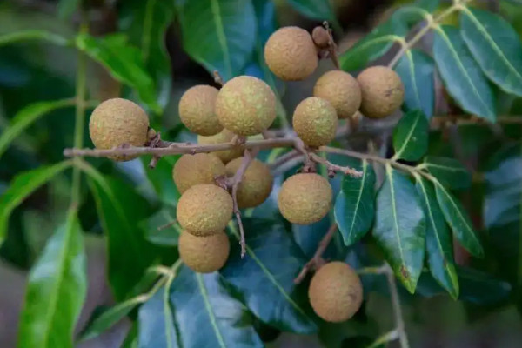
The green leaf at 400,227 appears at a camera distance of 0.403 metres.
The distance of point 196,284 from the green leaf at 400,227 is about 0.110 metres.
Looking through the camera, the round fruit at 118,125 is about 0.361 metres away.
